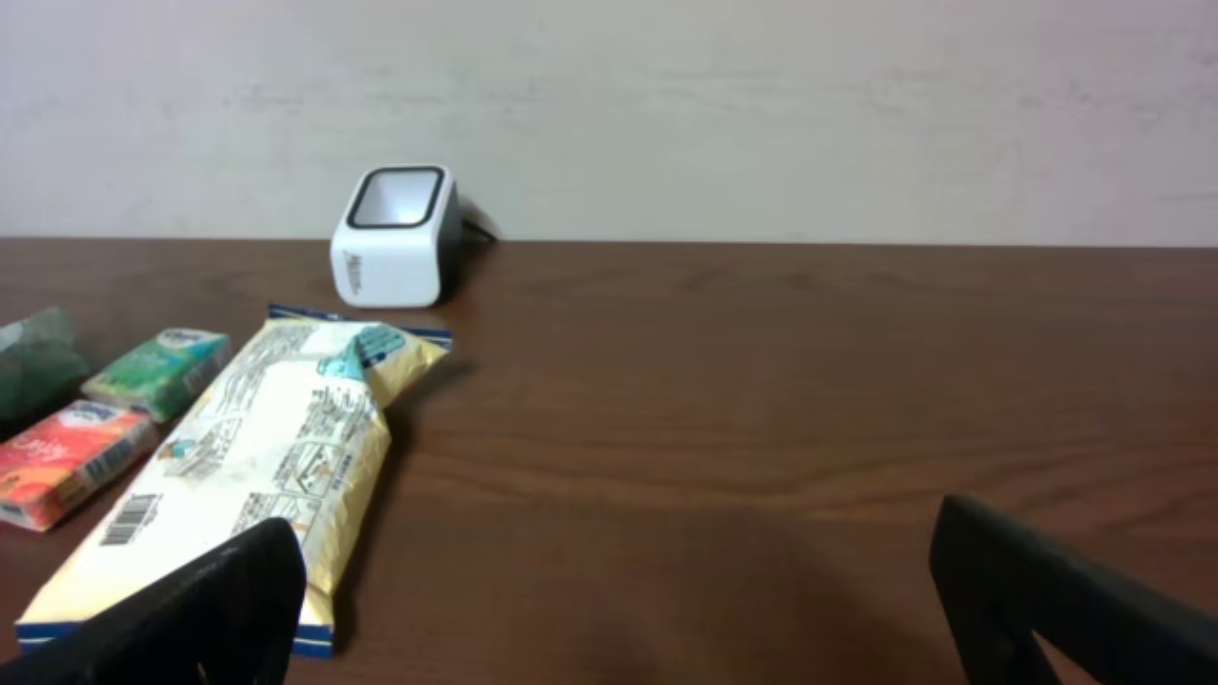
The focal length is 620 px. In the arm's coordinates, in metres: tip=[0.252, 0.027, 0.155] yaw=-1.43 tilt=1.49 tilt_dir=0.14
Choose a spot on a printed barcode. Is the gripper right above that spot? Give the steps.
Printed barcode: pixel (137, 507)
Where the gripper would land: below the picture
Gap right in the picture ≈ -0.219 m
Gap up in the picture ≈ 0.141 m
Picture right, in the arm's axes = (cos(yaw), sin(yaw)) = (cos(-1.43), sin(-1.43)) = (0.140, -0.990)
Picture up, in the arm's axes = (-sin(yaw), cos(yaw)) = (0.990, 0.140)
Move = gap right × picture right + gap up × picture up = -0.219 × (0.140, -0.990) + 0.141 × (0.990, 0.140) = (0.109, 0.237) m
Goal = tip + move = (0.252, 0.027) + (0.109, 0.237) = (0.361, 0.264) m
Length of the move = √(0.109² + 0.237²) = 0.261 m
Lined up (within 0.02 m)? 0.261 ≥ 0.02, so no
